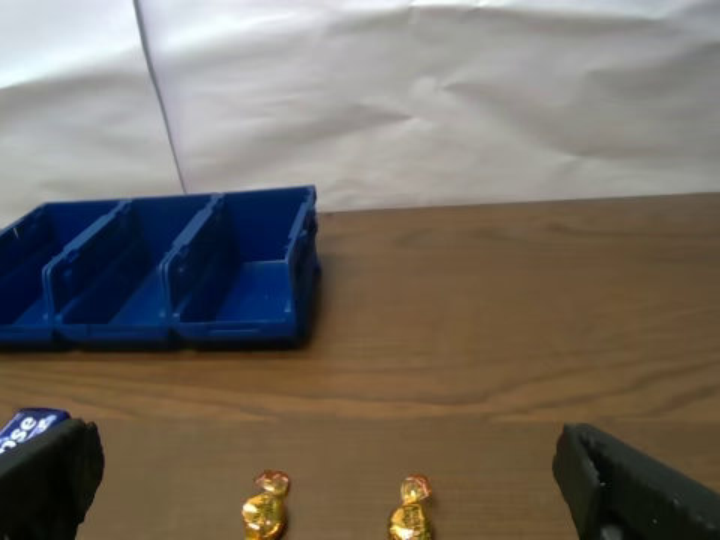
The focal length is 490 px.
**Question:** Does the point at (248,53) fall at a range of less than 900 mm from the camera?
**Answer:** Yes.

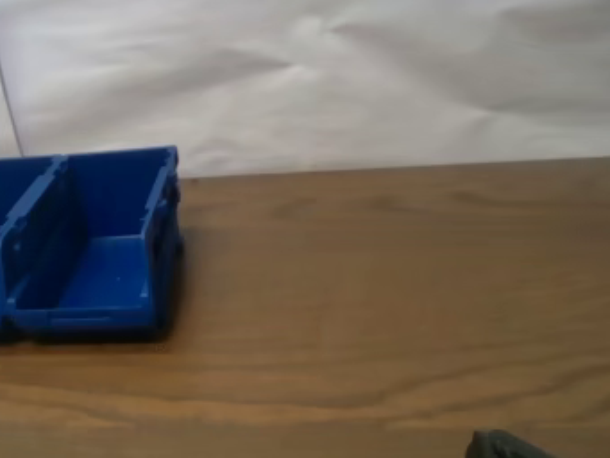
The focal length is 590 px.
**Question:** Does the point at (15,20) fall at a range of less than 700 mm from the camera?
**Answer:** Yes.

